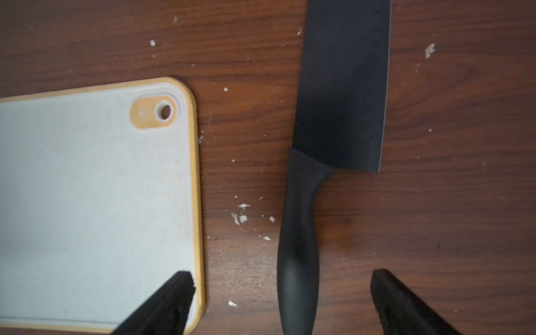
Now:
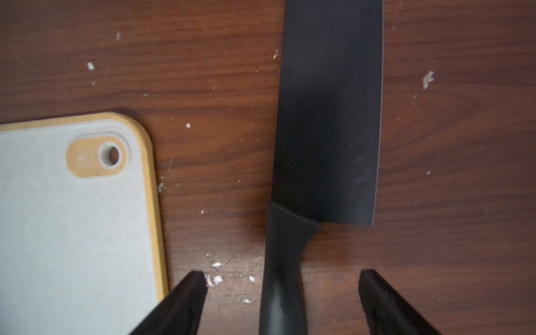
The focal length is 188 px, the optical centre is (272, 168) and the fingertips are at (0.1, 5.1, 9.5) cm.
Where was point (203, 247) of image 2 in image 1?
[232, 190]
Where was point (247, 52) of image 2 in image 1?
[276, 30]
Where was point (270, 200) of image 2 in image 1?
[290, 150]
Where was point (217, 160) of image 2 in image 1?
[248, 117]
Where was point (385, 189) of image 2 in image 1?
[390, 144]
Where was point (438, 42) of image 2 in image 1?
[439, 19]
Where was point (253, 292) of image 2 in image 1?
[273, 231]
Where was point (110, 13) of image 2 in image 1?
[170, 2]
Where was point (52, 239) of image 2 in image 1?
[113, 178]
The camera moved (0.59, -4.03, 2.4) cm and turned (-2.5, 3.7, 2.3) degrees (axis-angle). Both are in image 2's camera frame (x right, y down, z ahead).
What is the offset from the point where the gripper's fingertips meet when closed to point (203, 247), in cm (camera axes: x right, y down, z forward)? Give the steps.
Same point in image 1: (232, 190)
Lens distortion: small
With the camera's turn undone = (232, 190) rotated by (2.5, -3.7, -2.3) degrees = (220, 184)
Parallax in y = 184 - 247 = -63 px
Pixels from centre = 184 - 168 = 16 px
Depth = (focal length * move down - pixels from centre * move ahead) / parallax = (188 * (-4.03) - 16 * 2.4) / (-63) = (-757.64 - 38.4) / (-63) = -796.04 / (-63) = 12.6 cm
Right of the camera ~ -4.6 cm
Down from the camera ~ 5.0 cm
From the fingertips = (right, down, depth) - fingertips = (-4.6, 5.0, 12.6) - (0.1, 5.1, 9.5) = (-4.7, -0.1, 3.1) cm
Between the fingers? no
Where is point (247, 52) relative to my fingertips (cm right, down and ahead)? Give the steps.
Same point in image 1: (276, 30)
Lens distortion: small, but non-square pixels can throw off triangulation
Depth by eye ~ 12.8 cm
Right of the camera ~ -1.7 cm
Down from the camera ~ -7.3 cm
From the fingertips = (right, down, depth) - fingertips = (-1.7, -7.3, 12.8) - (0.1, 5.1, 9.5) = (-1.8, -12.4, 3.3) cm
Between the fingers? no
